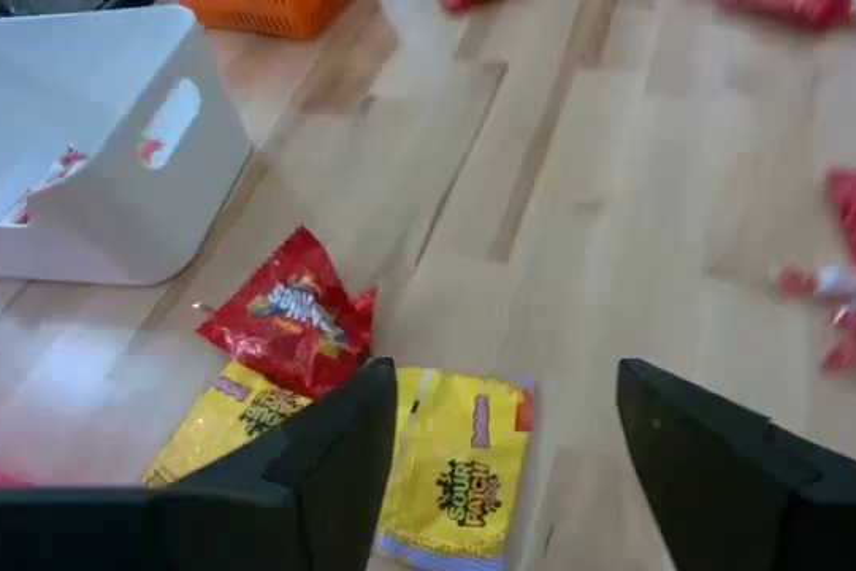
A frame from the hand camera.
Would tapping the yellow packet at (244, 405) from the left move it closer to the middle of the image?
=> yes
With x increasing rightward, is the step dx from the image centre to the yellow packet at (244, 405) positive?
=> no
